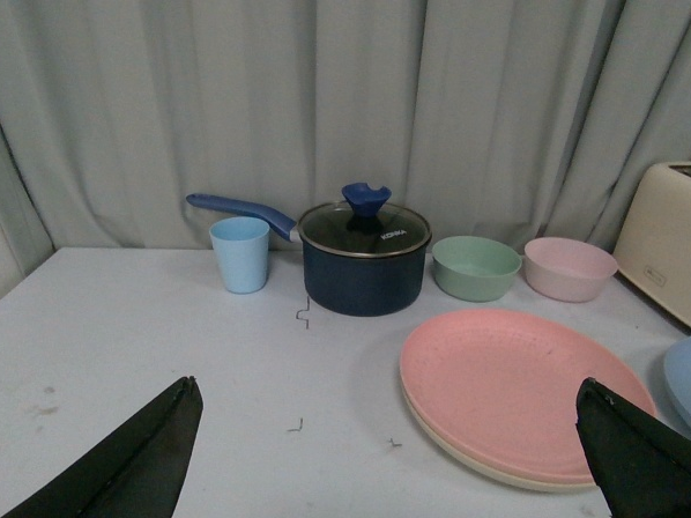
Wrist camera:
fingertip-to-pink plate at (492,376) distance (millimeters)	403
